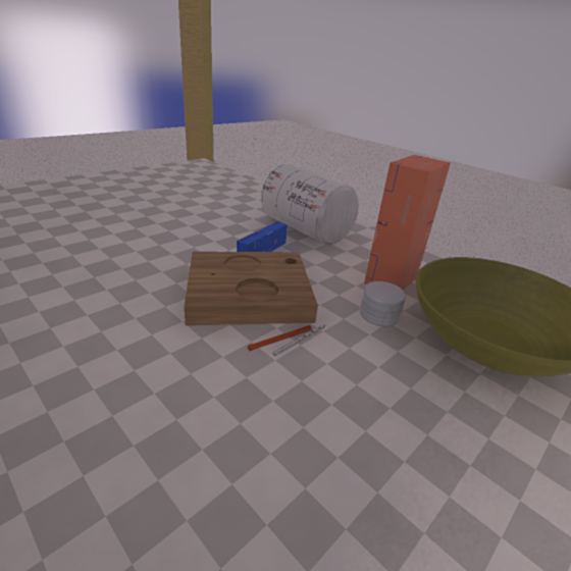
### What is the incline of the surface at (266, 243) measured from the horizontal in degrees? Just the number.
90

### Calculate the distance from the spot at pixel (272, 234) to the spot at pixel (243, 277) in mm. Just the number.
99

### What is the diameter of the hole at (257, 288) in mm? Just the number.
38

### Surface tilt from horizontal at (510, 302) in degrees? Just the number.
45

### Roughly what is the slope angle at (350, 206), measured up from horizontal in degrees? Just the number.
90

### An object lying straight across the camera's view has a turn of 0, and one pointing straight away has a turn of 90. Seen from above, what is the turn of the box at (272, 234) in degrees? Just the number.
56

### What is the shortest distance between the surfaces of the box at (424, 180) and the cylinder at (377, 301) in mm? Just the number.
21

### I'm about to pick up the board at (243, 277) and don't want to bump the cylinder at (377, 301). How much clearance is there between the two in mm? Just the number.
44

